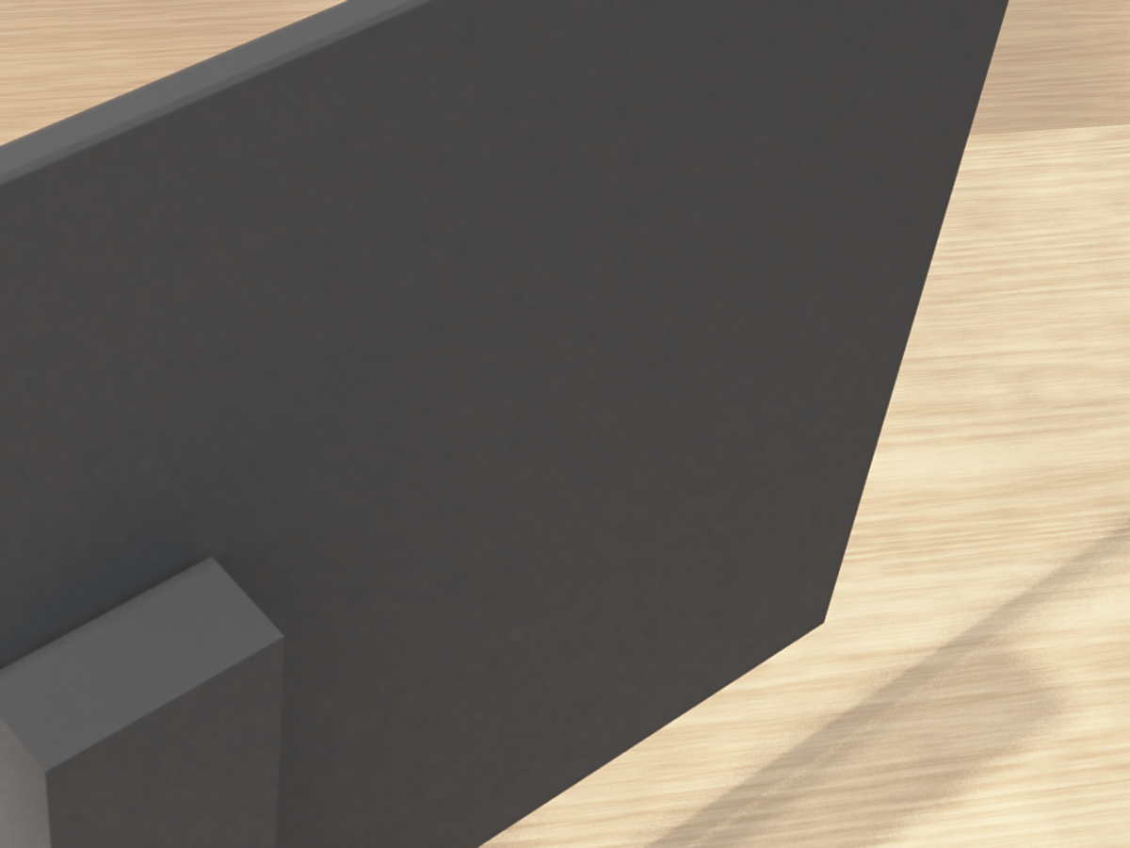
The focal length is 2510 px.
How far away from the viewer does point (x=555, y=750) sit? (in centimeters) Tell me briefly.
Somewhere near 68.9 cm.

How far away from the viewer does point (x=566, y=700) sit? (in centimeters) Tell me briefly.
Somewhere near 67.4 cm.

How far away from the viewer does point (x=576, y=457) sit? (in centimeters) Tell me briefly.
Somewhere near 59.0 cm.

How far away from the viewer does point (x=798, y=4) sit? (in centimeters) Tell me briefly.
Somewhere near 52.8 cm.

How far away from the viewer does point (x=1018, y=106) sit? (in centimeters) Tell me briefly.
Somewhere near 205.1 cm.

How far away from the viewer does point (x=410, y=823) sit? (in centimeters) Tell me briefly.
Somewhere near 65.7 cm.

Estimate the camera's range to point (x=837, y=611). (in centimeters) Answer in a sentence.
It's 88.1 cm away.

